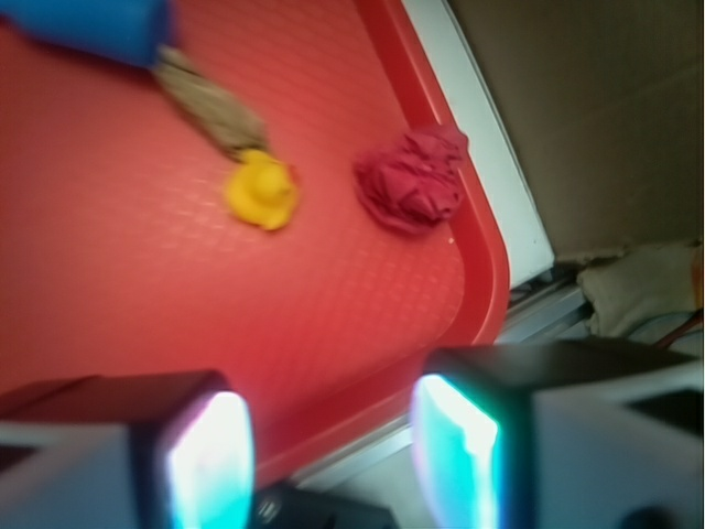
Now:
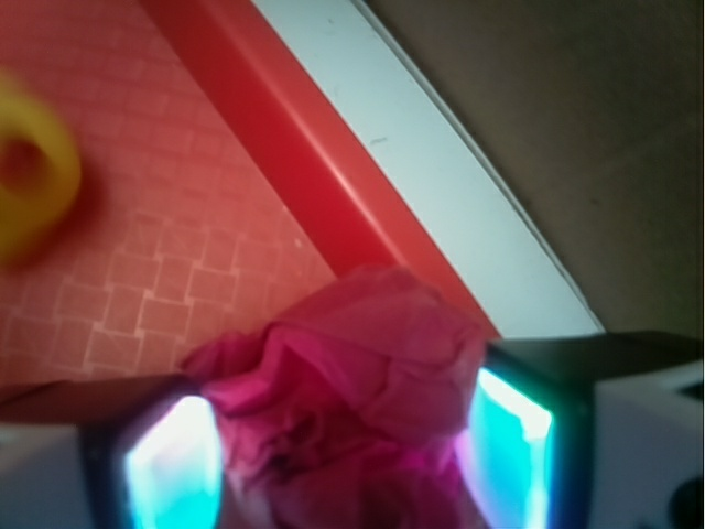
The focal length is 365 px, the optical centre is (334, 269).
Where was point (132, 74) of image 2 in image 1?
[348, 43]
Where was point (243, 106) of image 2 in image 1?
[397, 70]
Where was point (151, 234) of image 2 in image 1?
[349, 117]
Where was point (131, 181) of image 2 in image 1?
[344, 93]
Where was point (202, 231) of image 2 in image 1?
[368, 121]
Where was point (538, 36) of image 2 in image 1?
[534, 65]
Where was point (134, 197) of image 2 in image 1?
[344, 100]
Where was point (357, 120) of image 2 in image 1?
[441, 86]
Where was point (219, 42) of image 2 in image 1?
[394, 40]
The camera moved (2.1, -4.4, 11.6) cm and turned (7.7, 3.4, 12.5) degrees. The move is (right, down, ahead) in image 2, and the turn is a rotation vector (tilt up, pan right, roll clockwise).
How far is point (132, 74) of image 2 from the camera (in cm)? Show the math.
In image 1: (348, 43)
Lens distortion: too large to triangulate
Depth ≈ 8.3 cm
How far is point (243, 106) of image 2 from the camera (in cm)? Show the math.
In image 1: (397, 70)
Lens distortion: small
Without the rotation = (397, 70) rotated by (-7.7, -3.4, -12.5) degrees = (335, 124)
Shift in x = 335 - 243 = 92 px
Pixels from centre = 335 - 334 = 1 px
Depth = (focal length × move right - pixels from centre × move ahead) / shift = (365 × 2.1 - 1 × 11.6) / 92 = (766.5 - 11.6) / 92 = 754.9 / 92 = 8.2 cm
